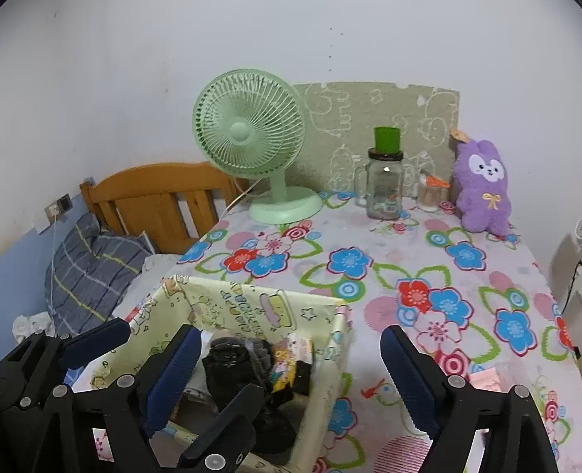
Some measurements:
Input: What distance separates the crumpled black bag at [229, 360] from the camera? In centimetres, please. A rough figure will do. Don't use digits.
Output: Seventeen centimetres
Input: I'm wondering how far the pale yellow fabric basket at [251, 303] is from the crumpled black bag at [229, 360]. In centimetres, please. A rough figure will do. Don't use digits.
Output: Seven centimetres
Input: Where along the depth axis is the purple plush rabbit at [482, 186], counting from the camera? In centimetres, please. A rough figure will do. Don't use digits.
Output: Forty-one centimetres
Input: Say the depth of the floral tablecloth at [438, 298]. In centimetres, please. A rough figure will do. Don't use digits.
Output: Thirty-one centimetres
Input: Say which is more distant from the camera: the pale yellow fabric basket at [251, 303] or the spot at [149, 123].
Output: The spot at [149, 123]
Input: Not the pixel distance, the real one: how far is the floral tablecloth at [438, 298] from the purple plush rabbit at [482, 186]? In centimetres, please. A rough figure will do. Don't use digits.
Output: Twenty-nine centimetres
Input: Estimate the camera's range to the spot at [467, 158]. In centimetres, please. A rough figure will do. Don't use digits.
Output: Forty-four centimetres
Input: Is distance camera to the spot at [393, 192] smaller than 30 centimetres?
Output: No
